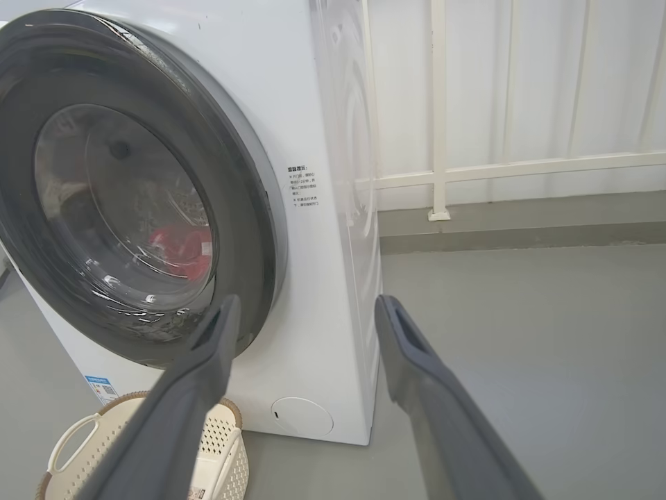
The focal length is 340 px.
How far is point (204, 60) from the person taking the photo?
1.041ft

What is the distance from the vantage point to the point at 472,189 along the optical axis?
1189mm

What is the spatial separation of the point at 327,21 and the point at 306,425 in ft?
1.795

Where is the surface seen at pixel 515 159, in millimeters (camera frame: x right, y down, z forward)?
(547, -274, 1086)

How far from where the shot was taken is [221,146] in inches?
11.83

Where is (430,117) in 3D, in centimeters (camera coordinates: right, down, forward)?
(28.2, -39.1, 103.4)

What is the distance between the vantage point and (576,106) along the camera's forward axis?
0.989 m

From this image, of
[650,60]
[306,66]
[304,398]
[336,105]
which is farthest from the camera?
[650,60]

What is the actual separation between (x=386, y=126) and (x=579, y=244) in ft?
2.159

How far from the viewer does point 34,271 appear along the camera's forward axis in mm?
466

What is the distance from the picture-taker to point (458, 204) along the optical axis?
1215mm

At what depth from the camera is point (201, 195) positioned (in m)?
0.345

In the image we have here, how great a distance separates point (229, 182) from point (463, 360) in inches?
23.98

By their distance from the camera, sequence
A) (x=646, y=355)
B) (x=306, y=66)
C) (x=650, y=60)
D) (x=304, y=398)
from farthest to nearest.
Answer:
(x=650, y=60)
(x=646, y=355)
(x=304, y=398)
(x=306, y=66)

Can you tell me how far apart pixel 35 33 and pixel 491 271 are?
105.2 cm

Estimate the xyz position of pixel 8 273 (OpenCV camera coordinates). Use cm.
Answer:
(-159.6, 11.9, 148.4)

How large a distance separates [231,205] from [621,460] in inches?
24.88

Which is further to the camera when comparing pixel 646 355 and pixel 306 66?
pixel 646 355

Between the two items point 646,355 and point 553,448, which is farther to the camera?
point 646,355

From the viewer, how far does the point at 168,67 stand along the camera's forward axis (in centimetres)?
28.2

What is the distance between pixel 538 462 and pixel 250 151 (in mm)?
582

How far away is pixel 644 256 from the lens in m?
0.976

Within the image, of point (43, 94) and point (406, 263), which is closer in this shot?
point (43, 94)
